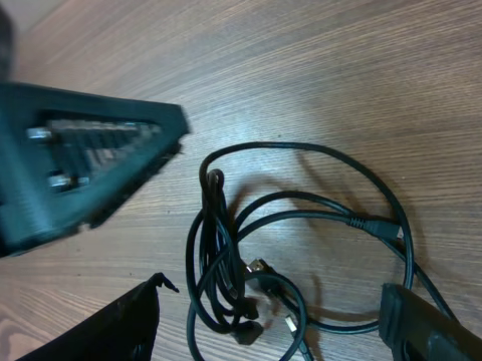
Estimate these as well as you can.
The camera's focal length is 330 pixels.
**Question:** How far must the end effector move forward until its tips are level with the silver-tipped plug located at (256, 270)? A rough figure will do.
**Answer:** 17 cm forward.

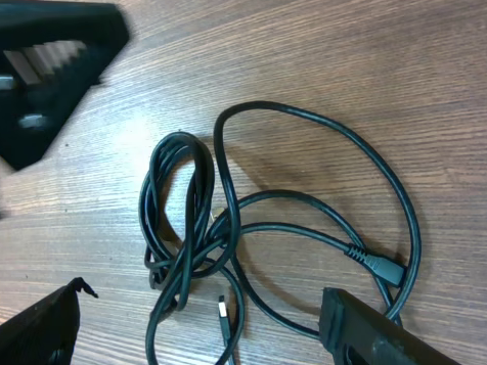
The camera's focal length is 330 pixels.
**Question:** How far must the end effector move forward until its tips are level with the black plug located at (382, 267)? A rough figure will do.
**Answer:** 10 cm forward.

